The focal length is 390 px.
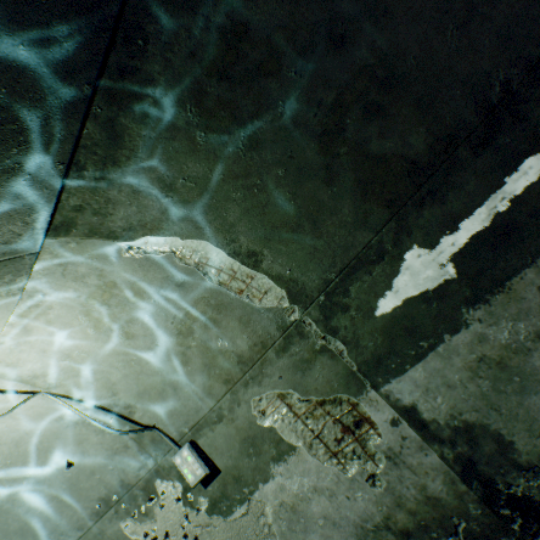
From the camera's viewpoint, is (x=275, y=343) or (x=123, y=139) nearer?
(x=123, y=139)

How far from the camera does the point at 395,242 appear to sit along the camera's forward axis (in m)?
3.21

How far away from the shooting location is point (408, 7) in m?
2.32

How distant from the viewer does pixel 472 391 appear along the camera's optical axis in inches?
131

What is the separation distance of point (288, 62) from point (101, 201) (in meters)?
1.68

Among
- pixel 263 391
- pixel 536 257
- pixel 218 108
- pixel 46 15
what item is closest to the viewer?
pixel 46 15

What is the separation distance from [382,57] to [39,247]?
273cm

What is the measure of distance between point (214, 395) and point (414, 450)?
6.87ft

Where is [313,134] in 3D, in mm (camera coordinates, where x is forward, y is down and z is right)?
(2851, -1032, 323)

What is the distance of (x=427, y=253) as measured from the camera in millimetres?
3134

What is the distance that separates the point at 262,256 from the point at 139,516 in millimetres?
3622

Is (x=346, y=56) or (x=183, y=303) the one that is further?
(x=183, y=303)

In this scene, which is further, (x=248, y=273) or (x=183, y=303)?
(x=183, y=303)

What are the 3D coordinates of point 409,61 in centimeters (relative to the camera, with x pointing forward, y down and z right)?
(251, -141, 93)

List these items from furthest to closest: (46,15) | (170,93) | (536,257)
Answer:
1. (536,257)
2. (170,93)
3. (46,15)

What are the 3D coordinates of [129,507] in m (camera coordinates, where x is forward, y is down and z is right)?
(4.92, 2.79, -1.68)

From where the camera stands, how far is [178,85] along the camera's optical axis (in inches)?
93.6

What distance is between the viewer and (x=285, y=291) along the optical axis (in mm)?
3773

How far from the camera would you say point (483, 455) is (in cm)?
344

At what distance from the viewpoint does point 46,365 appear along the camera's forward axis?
4.00 metres

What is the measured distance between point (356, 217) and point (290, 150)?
79cm

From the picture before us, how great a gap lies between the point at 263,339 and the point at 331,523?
2.00m

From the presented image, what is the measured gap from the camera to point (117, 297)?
12.3 feet
